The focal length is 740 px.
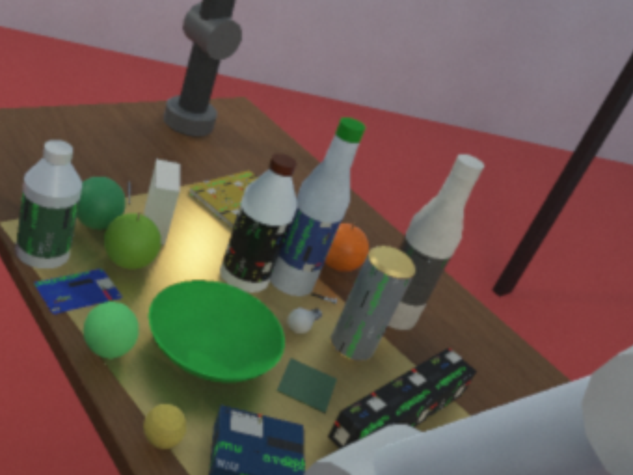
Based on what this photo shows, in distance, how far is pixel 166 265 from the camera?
898mm

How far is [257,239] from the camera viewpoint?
2.841ft

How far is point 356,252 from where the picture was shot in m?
0.980

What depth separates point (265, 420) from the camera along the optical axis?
2.333 ft

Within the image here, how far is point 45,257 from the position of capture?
0.809m

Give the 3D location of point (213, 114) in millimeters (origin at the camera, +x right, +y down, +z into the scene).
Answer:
(-170, -202, 1199)

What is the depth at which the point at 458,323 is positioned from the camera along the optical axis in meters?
1.008

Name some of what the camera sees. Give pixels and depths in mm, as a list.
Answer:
- bottle [261, 226]: 856 mm
- ball [110, 330]: 711 mm
- box [257, 457]: 672 mm

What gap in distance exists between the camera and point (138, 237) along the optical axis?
0.833 meters

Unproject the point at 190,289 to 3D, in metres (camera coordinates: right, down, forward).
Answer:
(-0.144, 0.060, 0.837)

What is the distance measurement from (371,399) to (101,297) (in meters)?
0.314

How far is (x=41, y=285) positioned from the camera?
31.22 inches
